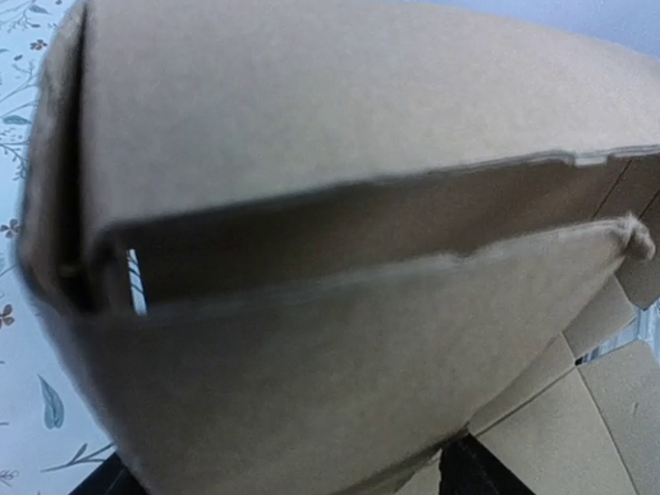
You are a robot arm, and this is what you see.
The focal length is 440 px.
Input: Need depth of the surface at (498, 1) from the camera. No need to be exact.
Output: About 55 cm.
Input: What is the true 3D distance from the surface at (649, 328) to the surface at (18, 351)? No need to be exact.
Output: About 49 cm.
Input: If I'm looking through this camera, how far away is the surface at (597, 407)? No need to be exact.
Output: About 25 cm.
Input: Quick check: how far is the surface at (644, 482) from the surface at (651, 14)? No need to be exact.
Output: About 57 cm.
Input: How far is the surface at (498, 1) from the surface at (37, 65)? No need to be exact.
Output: About 61 cm.
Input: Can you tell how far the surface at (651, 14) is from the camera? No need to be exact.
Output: About 43 cm.
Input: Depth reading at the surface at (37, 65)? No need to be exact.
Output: About 27 cm.
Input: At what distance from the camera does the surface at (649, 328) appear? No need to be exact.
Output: About 34 cm.
